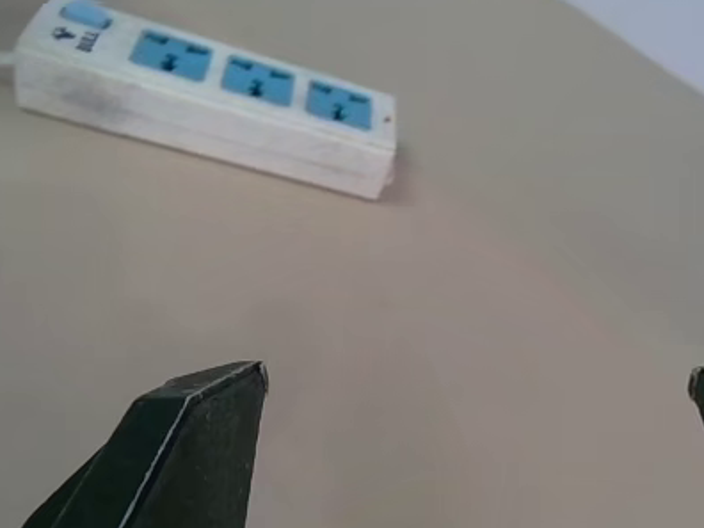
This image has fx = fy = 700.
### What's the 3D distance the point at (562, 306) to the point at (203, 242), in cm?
Looks like 18.9 cm.

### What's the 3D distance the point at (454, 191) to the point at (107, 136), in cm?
Looks like 18.7 cm.

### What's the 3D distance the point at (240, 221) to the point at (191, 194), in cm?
Looks like 2.6 cm.

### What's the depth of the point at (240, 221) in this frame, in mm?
I'd say 341 mm.

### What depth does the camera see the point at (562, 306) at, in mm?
About 372 mm.

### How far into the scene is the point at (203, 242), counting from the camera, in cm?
Close to 32.4 cm.

